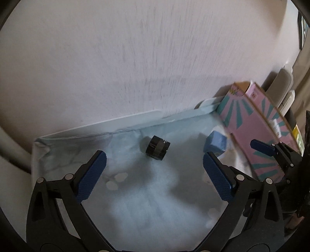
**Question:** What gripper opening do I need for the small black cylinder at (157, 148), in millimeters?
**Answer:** 33 mm

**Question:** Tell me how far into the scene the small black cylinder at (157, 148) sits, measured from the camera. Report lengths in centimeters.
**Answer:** 19.5 cm

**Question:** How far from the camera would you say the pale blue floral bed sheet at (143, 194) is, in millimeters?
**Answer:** 172 mm

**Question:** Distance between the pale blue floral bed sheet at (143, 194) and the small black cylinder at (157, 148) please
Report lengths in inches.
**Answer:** 3.2 in

